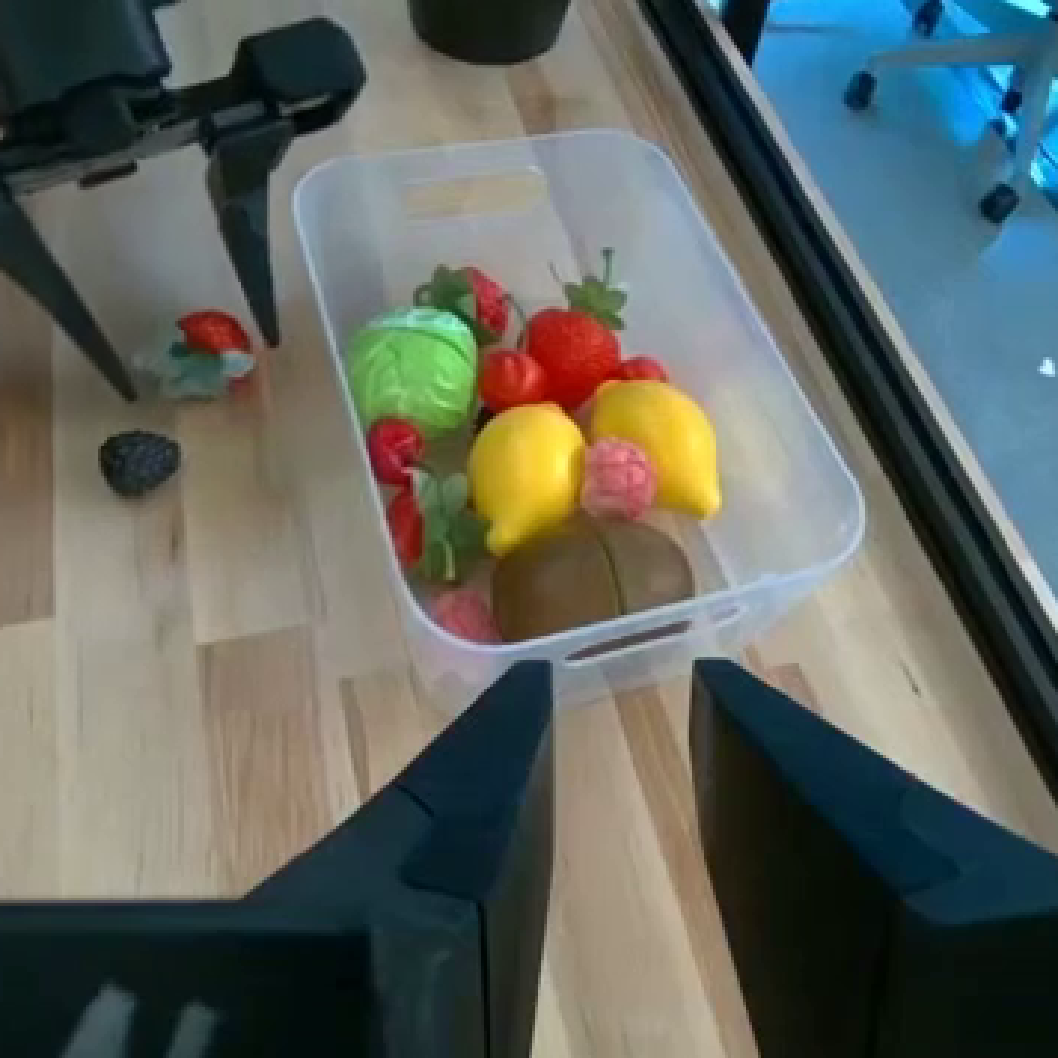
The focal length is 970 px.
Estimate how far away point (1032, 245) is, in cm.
180.4
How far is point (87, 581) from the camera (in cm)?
32.8
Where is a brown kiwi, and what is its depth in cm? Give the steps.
Position in the image: (586, 581)
Opposite edges: (491, 592), (675, 546)
Size in the image = sqrt((675 - 491)^2 + (592 - 546)^2) = 190 px
Actual size ≈ 6.3 cm
Distance from the camera = focal length * actual size / size in the image = 970 * 6.3 / 190 = 32.2 cm
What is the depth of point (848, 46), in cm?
207.5
